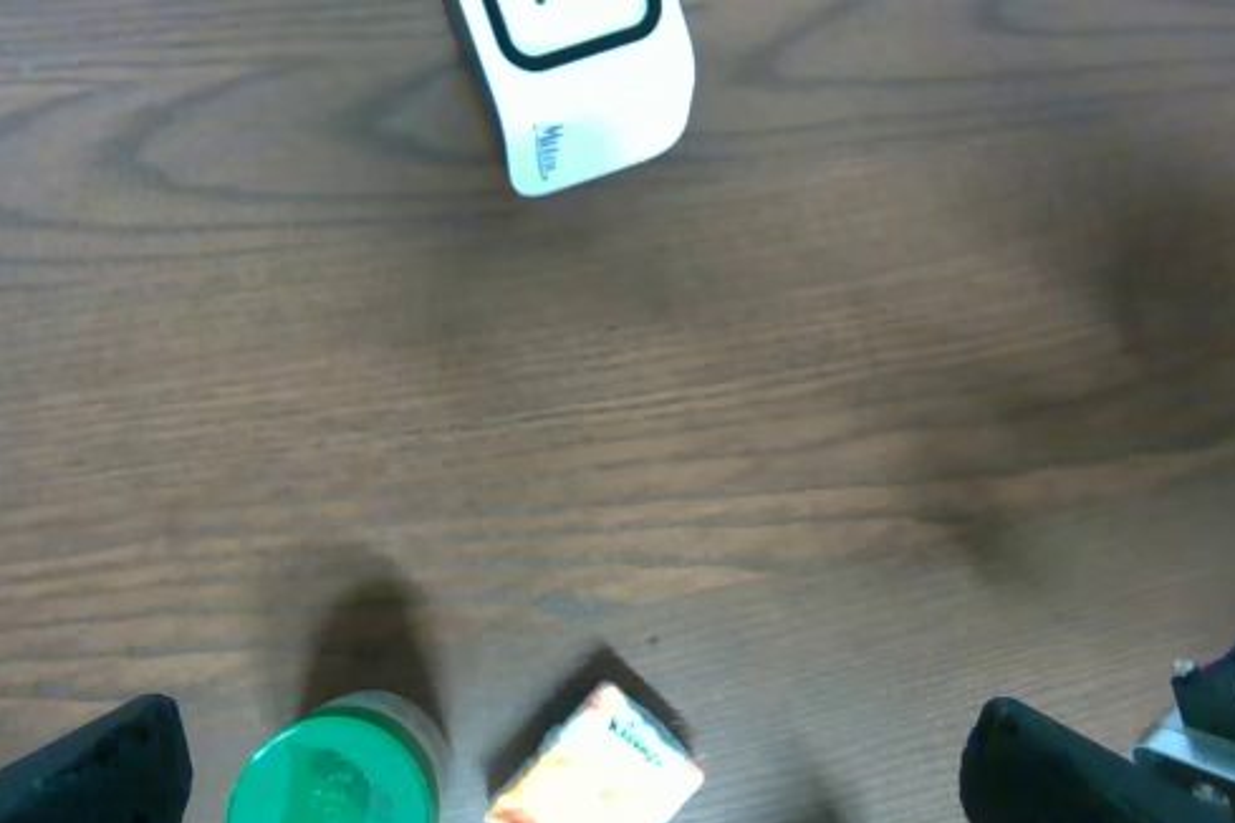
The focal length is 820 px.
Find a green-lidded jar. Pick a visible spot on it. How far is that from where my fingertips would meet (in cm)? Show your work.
Where the fingertips would meet: at (562, 745), depth ≈ 9.5 cm
Green-lidded jar: at (342, 783), depth ≈ 25.9 cm
Ahead = object depth - fingertip depth = 25.9 - 9.5 = 16.4 cm
Right of the fingertips ≈ -7.1 cm
Down from the fingertips ≈ 7.0 cm
Distance = sqrt(ahead^2 + right^2 + down^2) = sqrt(16.4^2 + (-7.1)^2 + 7.0^2) = 19.2 cm
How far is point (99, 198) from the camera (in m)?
0.376
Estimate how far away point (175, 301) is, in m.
0.369
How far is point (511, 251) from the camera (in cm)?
38.5
